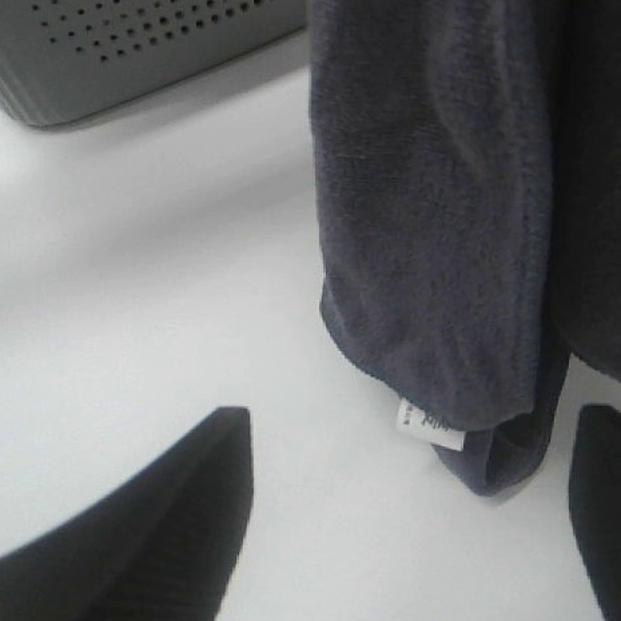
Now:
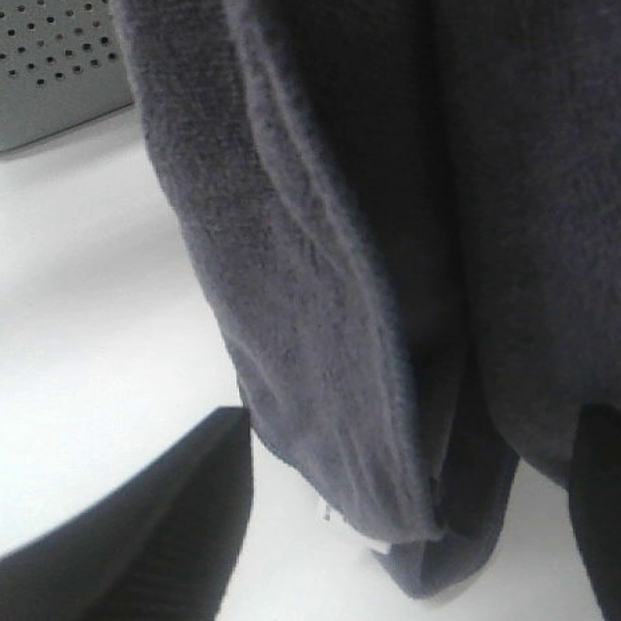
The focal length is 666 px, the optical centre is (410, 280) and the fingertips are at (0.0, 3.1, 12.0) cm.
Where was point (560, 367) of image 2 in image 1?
out of view
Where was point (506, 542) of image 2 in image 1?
[553, 453]
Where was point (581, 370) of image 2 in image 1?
out of view
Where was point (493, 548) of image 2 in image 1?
[543, 456]
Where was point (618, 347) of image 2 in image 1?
out of view
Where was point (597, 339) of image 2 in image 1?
out of view
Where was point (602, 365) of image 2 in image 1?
out of view
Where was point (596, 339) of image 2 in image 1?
out of view
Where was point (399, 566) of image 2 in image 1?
[467, 465]
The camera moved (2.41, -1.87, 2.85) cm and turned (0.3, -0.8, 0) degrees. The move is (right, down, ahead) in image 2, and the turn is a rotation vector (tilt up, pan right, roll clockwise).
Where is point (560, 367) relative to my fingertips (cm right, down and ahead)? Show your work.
Same point in image 1: out of view, so can't triangulate
Depth by eye ~ 11.4 cm
Right of the camera = (x - centre x) * depth / focal length = (560 - 410) * 11.4 / 666 = 2.6 cm
Down from the camera = (y - centre y) * depth / focal length = (367 - 280) * 11.4 / 666 = 1.5 cm
Offset = (right, down, depth) - fingertips = (2.6, 1.5, 11.4) - (0.0, 3.1, 12.0) = (2.6, -1.6, -0.6) cm
Would closing now pinch that exact spot? maybe
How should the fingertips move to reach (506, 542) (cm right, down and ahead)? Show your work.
Same point in image 1: (553, 453)
Lens distortion: small
Without the rotation = (553, 453) rotated by (-0.3, 0.8, 0) degrees = (563, 457)
Parallax in y = 457 - 542 = -85 px
Pixels from centre = 457 - 280 = 177 px
Depth = (focal length * move down - pixels from centre * move ahead) / parallax = (666 * (-1.87) - 177 * 2.85) / (-85) = (-1245.42 - 504.45) / (-85) = -1749.87 / (-85) = 20.6 cm
Right of the camera = (x - centre x) * depth / focal length = (506 - 410) * 20.6 / 666 = 3.0 cm
Down from the camera = (y - centre y) * depth / focal length = (542 - 280) * 20.6 / 666 = 8.1 cm
Offset = (right, down, depth) - fingertips = (3.0, 8.1, 20.6) - (0.0, 3.1, 12.0) = (3.0, 5.0, 8.6) cm
Would closing now pinch that exact spot? no
